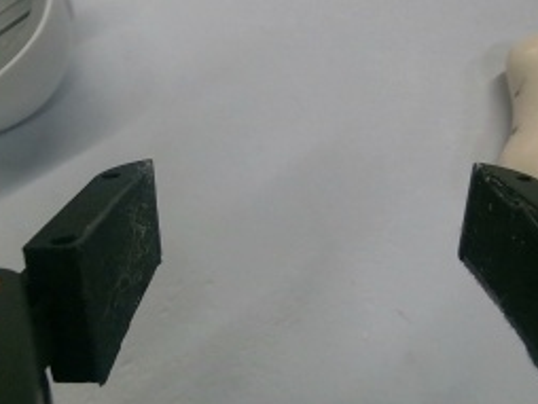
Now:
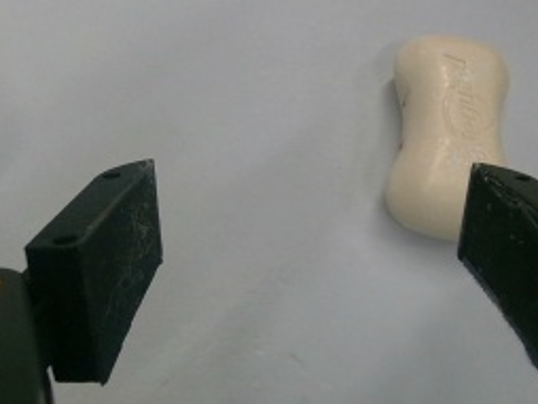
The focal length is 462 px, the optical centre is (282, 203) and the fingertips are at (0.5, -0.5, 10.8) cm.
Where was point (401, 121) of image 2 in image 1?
[512, 109]
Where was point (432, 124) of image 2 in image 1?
out of view
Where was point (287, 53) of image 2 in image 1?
[403, 41]
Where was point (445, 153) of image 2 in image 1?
out of view
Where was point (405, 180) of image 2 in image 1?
[520, 159]
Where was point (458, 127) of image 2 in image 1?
out of view
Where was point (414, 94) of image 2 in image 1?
[529, 83]
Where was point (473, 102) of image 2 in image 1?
out of view
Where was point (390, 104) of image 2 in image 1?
[500, 95]
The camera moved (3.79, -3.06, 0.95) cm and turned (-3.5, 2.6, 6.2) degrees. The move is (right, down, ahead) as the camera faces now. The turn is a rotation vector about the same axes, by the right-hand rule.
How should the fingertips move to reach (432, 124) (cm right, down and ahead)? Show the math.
In image 1: out of view, so can't triangulate
Depth by eye ≈ 18.3 cm
Right of the camera = (x - centre x) · depth / focal length = (432 - 282) · 18.3 / 462 = 5.9 cm
Down from the camera = (y - centre y) · depth / focal length = (124 - 203) · 18.3 / 462 = -3.1 cm
Offset = (right, down, depth) - fingertips = (5.9, -3.1, 18.3) - (0.5, -0.5, 10.8) = (5.4, -2.6, 7.5) cm
Between the fingers? no
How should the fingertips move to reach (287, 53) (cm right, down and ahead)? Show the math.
In image 1: (403, 41)
Lens distortion: small
Corrected for the turn = (403, 41) rotated by (3.5, -2.6, -6.2) degrees = (364, -1)
Disparity in x = 364 - 287 = 77 px
Pixels from centre = 364 - 282 = 82 px
Depth = (focal length · move right - pixels from centre · move ahead) / disparity = (462 · 3.79 - 82 · 0.95) / 77 = (1750.98 - 77.9) / 77 = 1673.08 / 77 = 21.7 cm
Right of the camera = (x - centre x) · depth / focal length = (287 - 282) · 21.7 / 462 = 0.2 cm
Down from the camera = (y - centre y) · depth / focal length = (53 - 203) · 21.7 / 462 = -7.0 cm
Offset = (right, down, depth) - fingertips = (0.2, -7.0, 21.7) - (0.5, -0.5, 10.8) = (-0.3, -6.5, 10.9) cm
Between the fingers? no
